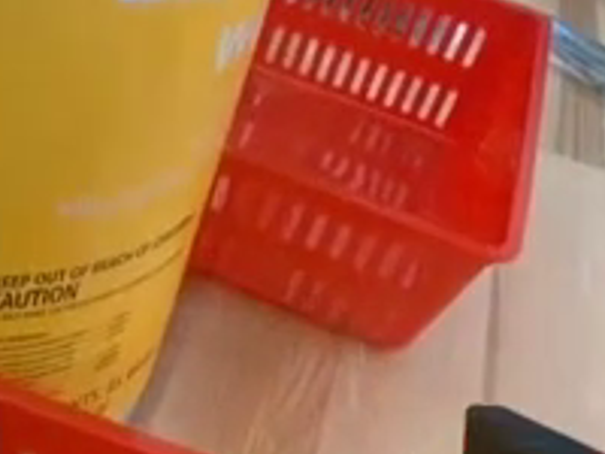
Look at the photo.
The distance between the lens and the point at [467, 198] is 35.0 cm.
The distance between the lens and the point at [391, 261] is 27.5 cm.
The distance between the lens and the point at [37, 255] is 17.1 cm.
The distance between the lens and the point at [367, 167] is 37.8 cm.
The distance between the lens and the point at [55, 228] is 16.9 cm.
The distance between the lens and the point at [107, 13] is 14.3 cm.
The estimated distance from the point at [16, 431] to the point at [391, 261] is 12.5 cm.
